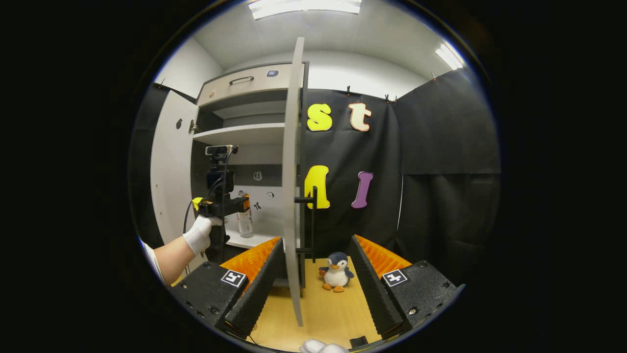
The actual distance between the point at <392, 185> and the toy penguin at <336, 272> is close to 774 mm.
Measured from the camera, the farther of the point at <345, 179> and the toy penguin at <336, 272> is the point at <345, 179>.
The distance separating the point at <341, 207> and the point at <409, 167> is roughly 598 mm.
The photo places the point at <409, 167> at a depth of 880 mm.
